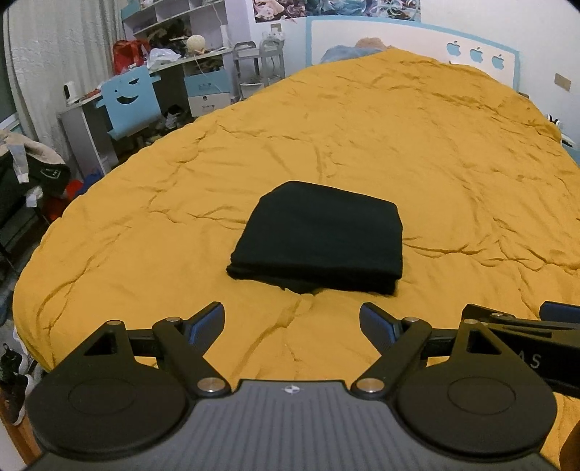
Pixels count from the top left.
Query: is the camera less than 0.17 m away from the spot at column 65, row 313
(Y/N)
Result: N
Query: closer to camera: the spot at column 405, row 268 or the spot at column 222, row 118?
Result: the spot at column 405, row 268
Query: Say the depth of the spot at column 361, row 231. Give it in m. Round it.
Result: about 0.35 m
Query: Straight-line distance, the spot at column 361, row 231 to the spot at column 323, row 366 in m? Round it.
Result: about 0.19 m
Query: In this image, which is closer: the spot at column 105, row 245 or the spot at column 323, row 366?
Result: the spot at column 323, row 366
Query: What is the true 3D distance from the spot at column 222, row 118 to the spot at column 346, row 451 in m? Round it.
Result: about 0.82 m
